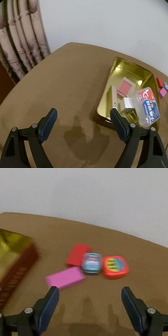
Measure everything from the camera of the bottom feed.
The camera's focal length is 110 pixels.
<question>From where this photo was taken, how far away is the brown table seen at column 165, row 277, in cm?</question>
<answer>21.6 centimetres</answer>
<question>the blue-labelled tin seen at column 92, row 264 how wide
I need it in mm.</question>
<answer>36 millimetres</answer>
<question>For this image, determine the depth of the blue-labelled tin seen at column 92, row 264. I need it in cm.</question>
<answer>20.9 centimetres</answer>
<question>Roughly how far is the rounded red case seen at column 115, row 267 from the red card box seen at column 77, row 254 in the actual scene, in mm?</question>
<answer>81 millimetres</answer>
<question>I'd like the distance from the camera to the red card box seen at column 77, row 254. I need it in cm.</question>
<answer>23.5 centimetres</answer>
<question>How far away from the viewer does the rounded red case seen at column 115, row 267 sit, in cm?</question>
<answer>21.3 centimetres</answer>
